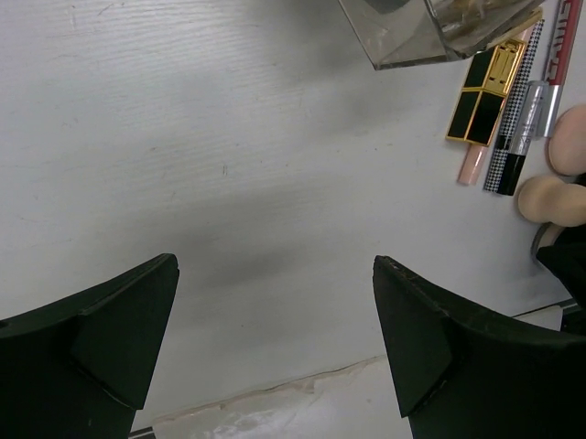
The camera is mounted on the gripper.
What's the 3D distance the lipstick near (x=485, y=91) to the drawer near (x=430, y=32)?
(A) 28.2 cm
(B) 16.4 cm
(C) 48.8 cm
Answer: (B)
Is the drawer near (x=430, y=32) further back in the scene than the lipstick near (x=485, y=91)?
(A) No
(B) Yes
Answer: (A)
What's the distance to the sticks near (x=515, y=119) from the camera position?
(A) 28.0 cm
(B) 17.8 cm
(C) 11.2 cm
Answer: (A)
what is distance of the spot at (x=116, y=358) to the camera
(A) 15.9 cm
(B) 6.1 cm
(C) 3.8 cm
(D) 9.9 cm
Answer: (D)
